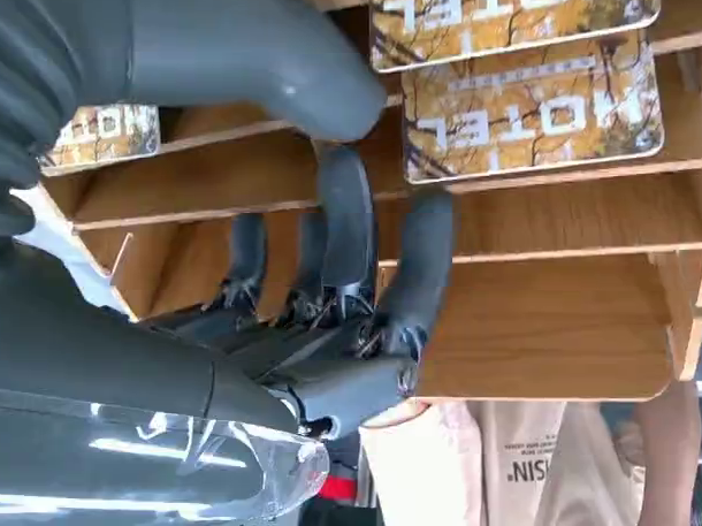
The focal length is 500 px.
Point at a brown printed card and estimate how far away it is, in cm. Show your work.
Location: (554, 106)
Opposite edges: (404, 126), (657, 91)
Size in the image = √((657 − 404)² + (126 − 91)²) = 255 px
True size ≈ 5.7 cm
Depth = focal length × true size / size in the image = 500 × 5.7 / 255 = 11.2 cm
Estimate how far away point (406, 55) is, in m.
0.11
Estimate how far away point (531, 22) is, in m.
0.10
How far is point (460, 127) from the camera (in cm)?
12.1
